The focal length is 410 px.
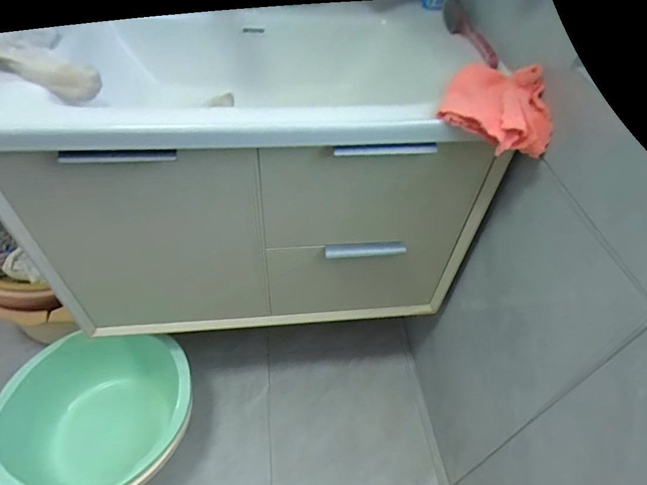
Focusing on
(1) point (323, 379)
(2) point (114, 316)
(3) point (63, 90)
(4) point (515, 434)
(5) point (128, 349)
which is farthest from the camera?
(1) point (323, 379)

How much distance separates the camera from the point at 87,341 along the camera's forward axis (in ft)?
3.404

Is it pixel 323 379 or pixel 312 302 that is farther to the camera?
pixel 323 379

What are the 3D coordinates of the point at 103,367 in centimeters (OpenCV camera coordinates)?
(-56.6, 32.1, 106.4)

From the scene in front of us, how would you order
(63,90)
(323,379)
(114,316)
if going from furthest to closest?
(323,379)
(114,316)
(63,90)

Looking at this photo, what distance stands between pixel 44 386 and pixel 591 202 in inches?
48.63

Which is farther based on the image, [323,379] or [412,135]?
[323,379]

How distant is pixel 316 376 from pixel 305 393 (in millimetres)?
58

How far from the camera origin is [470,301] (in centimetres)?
85.4

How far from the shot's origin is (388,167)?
651 millimetres

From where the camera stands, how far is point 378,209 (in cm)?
73.6

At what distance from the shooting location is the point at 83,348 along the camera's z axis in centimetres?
104.2

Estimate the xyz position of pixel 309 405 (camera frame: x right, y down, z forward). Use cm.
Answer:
(-3.7, 43.9, 111.4)

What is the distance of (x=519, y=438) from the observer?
0.683 m

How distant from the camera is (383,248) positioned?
0.771 m

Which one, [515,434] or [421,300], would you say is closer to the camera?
[515,434]

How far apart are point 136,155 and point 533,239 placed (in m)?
0.582

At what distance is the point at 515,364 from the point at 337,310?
14.98 inches

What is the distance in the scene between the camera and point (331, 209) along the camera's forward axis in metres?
0.717

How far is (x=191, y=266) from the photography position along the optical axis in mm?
802

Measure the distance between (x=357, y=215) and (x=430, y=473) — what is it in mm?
687

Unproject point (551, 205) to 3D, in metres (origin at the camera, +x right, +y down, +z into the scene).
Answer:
(0.319, -0.051, 0.580)

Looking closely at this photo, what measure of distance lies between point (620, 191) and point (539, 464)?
427 mm
